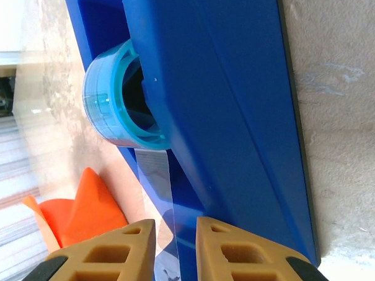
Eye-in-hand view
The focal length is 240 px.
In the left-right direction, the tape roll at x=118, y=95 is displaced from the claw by 1.8 cm to the left.
